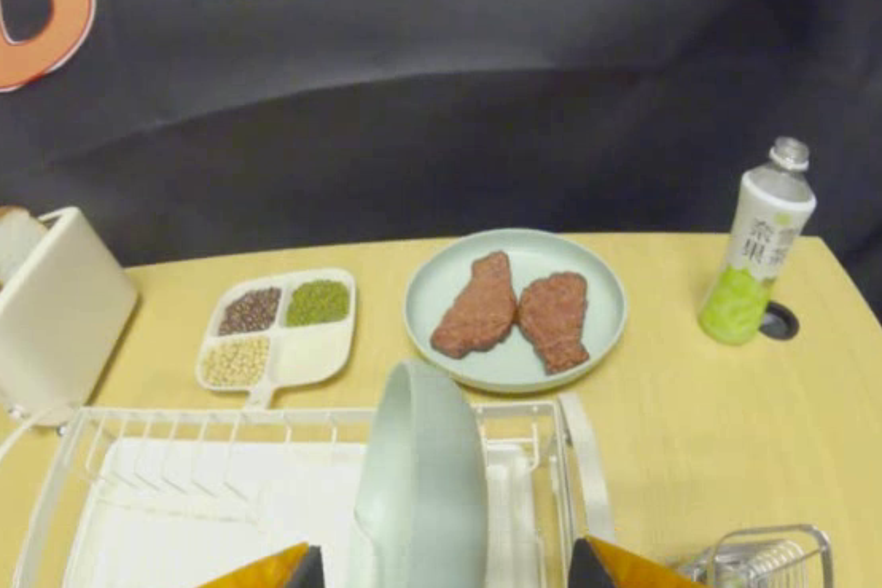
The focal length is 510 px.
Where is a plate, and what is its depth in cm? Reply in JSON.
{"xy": [503, 368], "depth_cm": 45.0}
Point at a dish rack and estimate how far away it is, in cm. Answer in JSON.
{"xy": [185, 493], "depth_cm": 37.2}
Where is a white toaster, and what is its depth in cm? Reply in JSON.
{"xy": [29, 341], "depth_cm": 36.2}
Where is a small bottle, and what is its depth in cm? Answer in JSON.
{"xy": [779, 201], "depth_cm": 31.2}
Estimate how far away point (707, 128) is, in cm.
54.0
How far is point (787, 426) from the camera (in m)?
0.379
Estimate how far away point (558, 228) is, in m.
0.687
